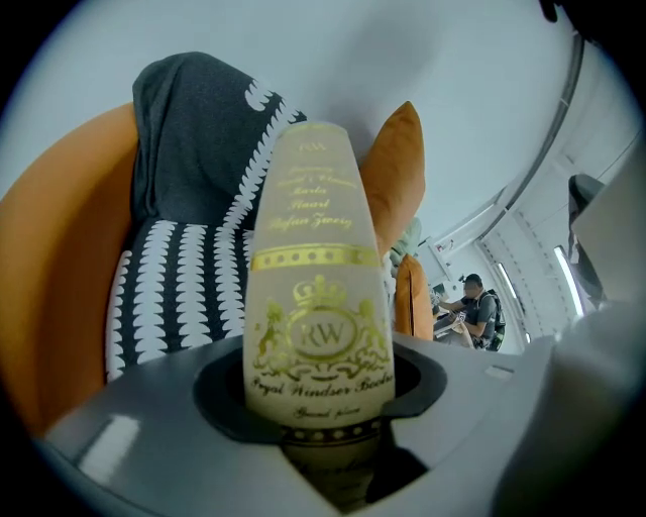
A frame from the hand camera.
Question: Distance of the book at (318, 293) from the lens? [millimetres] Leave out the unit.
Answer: 66

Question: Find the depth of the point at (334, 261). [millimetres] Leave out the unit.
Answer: 71

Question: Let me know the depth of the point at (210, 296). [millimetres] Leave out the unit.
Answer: 212

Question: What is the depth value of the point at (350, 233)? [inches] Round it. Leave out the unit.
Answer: 3

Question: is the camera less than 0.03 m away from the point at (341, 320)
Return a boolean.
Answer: false

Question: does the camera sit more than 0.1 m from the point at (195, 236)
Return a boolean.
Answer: true

